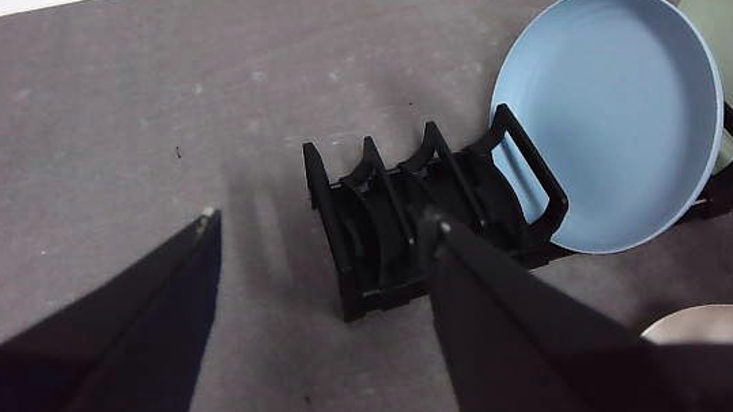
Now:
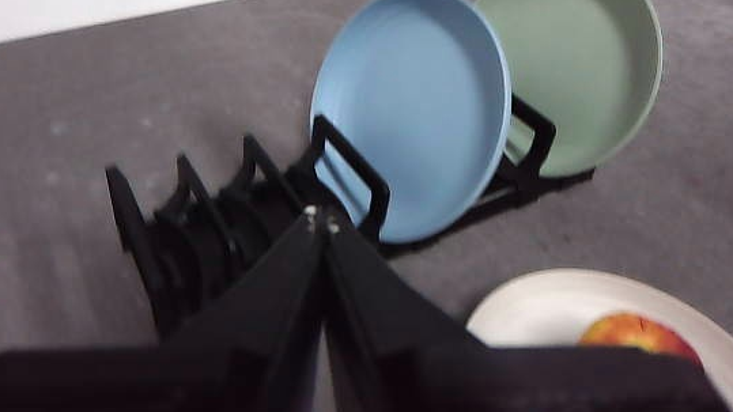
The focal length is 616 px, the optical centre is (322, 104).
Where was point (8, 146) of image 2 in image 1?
[217, 89]
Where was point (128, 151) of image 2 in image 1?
[317, 106]
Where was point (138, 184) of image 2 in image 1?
[324, 141]
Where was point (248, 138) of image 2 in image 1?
[430, 124]
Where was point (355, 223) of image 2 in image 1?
[528, 218]
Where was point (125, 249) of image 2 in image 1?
[314, 207]
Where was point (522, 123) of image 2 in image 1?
[728, 132]
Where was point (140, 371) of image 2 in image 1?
on the gripper
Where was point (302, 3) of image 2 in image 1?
out of view
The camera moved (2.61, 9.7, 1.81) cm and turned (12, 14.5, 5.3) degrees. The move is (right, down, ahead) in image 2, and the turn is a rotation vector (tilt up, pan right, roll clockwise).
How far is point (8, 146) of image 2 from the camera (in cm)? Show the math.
Same point in image 1: (217, 89)
Lens distortion: small
Without the rotation = (217, 89) rotated by (-12, -14.5, -5.3) degrees = (47, 243)
Shift in y = 243 - 146 = 97 px
Pixels from centre = 243 - 104 = 139 px
Depth = (focal length * move down - pixels from centre * move ahead) / shift = (616 * 9.7 - 139 * 1.81) / 97 = (5975.2 - 251.59) / 97 = 5723.61 / 97 = 59.0 cm
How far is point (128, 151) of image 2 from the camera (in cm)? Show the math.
Same point in image 1: (317, 106)
Lens distortion: small
Without the rotation = (317, 106) rotated by (-12, -14.5, -5.3) degrees = (161, 248)
Shift in y = 248 - 151 = 97 px
Pixels from centre = 248 - 104 = 144 px
Depth = (focal length * move down - pixels from centre * move ahead) / shift = (616 * 9.7 - 144 * 1.81) / 97 = (5975.2 - 260.64) / 97 = 5714.56 / 97 = 58.9 cm
